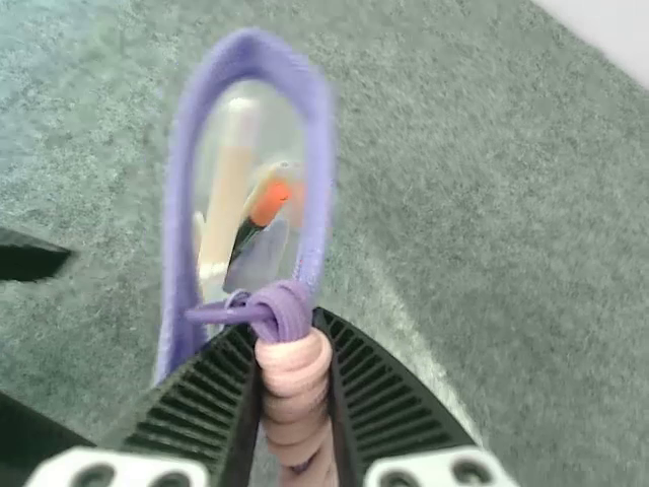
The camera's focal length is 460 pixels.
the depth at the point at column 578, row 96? 0.398 meters.
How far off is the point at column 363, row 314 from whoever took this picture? 0.324 meters.
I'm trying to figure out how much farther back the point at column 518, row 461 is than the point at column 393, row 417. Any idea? 0.230 meters.
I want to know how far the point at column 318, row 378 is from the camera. 0.108 meters.
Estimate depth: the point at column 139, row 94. 0.333 meters.
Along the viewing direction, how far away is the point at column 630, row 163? 0.391 meters.
